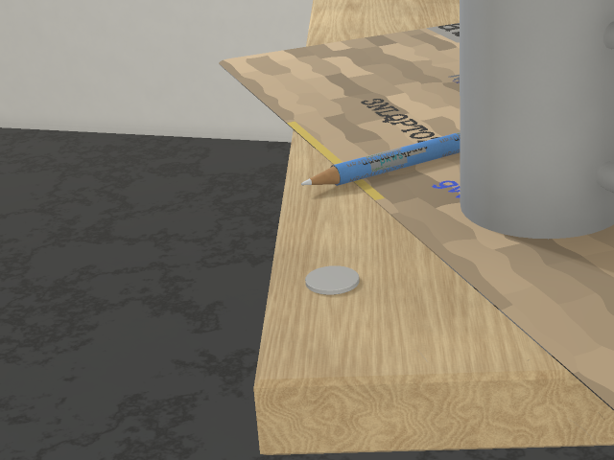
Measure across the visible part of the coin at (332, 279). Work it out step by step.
Real size: about 1.9 cm
Endpoints: (306, 283), (357, 276)
Size in pixels = sqrt((357 - 306)^2 + (283 - 276)^2) = 51 px
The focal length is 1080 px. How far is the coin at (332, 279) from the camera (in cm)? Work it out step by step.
Depth = focal length * real size / size in pixels = 1080 * 1.9 / 51 = 40.2 cm
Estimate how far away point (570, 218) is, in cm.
41.9
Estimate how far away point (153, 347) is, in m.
2.221
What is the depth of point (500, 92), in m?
0.407
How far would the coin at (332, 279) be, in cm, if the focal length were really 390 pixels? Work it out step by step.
Depth = focal length * real size / size in pixels = 390 * 1.9 / 51 = 14.5 cm
